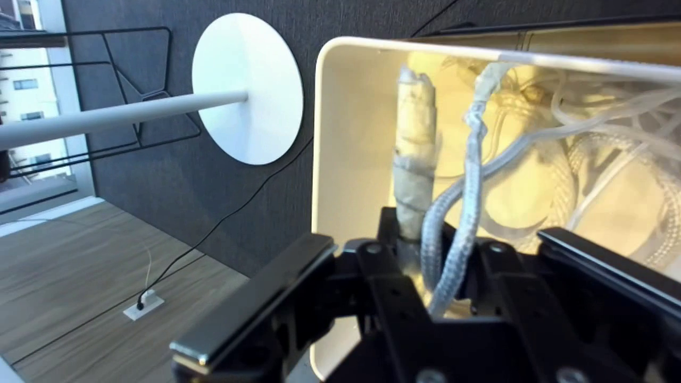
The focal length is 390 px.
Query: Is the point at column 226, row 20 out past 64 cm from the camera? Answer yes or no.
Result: yes
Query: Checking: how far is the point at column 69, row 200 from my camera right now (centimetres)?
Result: 249.1 cm
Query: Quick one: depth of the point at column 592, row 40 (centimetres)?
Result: 36.1 cm
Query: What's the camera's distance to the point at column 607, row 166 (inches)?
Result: 14.0 in
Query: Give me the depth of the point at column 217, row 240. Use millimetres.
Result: 1981 mm
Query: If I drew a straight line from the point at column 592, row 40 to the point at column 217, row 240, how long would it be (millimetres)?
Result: 1873 mm
